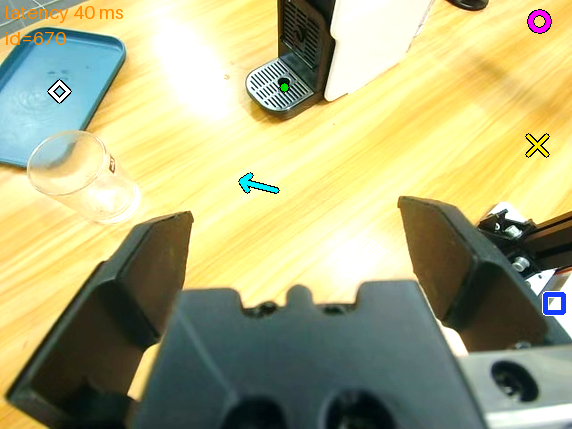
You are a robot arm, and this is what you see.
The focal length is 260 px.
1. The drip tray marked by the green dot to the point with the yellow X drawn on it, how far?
41.6 cm
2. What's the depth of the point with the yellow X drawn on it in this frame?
42.1 cm
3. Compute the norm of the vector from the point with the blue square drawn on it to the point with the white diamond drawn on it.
73.0 cm
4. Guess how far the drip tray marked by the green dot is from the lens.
38.2 cm
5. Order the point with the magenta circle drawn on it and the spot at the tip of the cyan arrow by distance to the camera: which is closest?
the spot at the tip of the cyan arrow
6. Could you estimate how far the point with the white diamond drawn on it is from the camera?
36.9 cm
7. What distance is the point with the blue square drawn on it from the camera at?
33.2 cm
